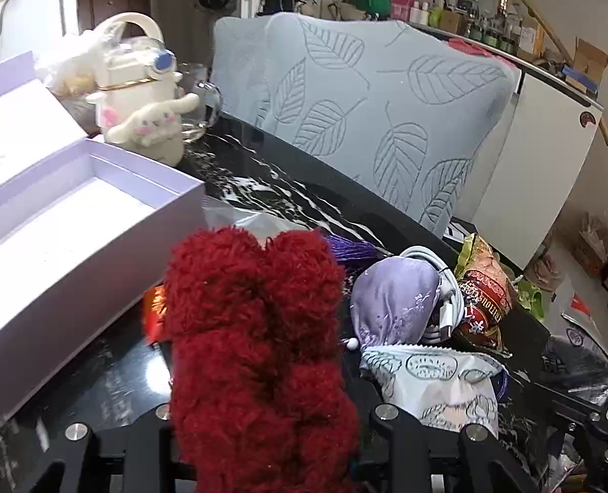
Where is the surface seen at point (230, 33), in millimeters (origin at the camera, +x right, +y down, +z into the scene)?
(-211, -690, 798)

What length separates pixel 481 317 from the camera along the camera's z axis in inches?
6.72

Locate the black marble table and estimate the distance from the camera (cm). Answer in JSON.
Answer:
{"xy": [275, 185], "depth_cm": 33.0}

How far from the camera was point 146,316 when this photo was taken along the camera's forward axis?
165 millimetres

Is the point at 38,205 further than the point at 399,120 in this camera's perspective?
No

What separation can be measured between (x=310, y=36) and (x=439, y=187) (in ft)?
1.149

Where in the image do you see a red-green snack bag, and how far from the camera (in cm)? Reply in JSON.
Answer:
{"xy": [484, 300], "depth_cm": 17.4}

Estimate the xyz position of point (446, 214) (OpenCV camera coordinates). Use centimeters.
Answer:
(20.2, -4.8, 40.6)

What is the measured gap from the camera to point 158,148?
0.950 feet

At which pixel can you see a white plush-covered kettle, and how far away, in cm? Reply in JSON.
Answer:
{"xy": [141, 94], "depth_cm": 25.0}

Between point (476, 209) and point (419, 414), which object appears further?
point (476, 209)

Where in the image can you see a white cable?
[443,285]

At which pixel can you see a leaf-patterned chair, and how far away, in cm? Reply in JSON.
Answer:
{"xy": [375, 119], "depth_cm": 43.9}

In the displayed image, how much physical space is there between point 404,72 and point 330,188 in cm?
25.2

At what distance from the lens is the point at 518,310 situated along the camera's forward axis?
0.232 metres

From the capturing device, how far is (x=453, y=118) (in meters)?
0.363

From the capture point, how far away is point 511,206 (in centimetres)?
127.2

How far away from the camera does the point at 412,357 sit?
14.1 cm

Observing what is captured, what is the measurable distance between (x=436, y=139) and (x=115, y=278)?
16.23 inches

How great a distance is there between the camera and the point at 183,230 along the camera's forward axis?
0.216 meters

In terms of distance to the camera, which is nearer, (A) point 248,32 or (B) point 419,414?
(B) point 419,414

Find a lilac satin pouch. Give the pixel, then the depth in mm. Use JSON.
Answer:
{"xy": [396, 300], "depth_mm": 166}

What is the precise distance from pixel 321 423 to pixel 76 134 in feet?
1.306
